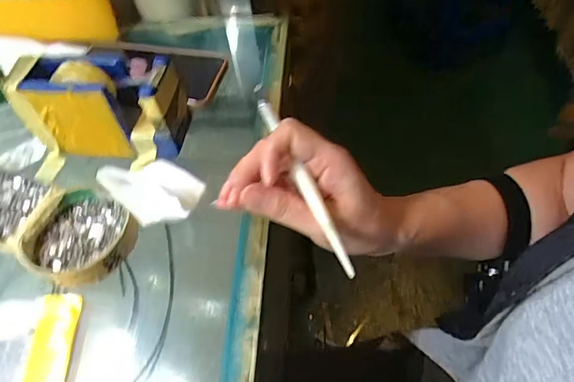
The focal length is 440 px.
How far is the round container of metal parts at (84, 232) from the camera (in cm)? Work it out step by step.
Opposite edges: (34, 209), (119, 264)
Real size ≈ 8.0 cm
Apparent size = √((119 - 34)² + (264 - 209)²) = 101 px
Distance from the camera = focal length · real size / apparent size = 440 · 8.0 / 101 = 34.9 cm
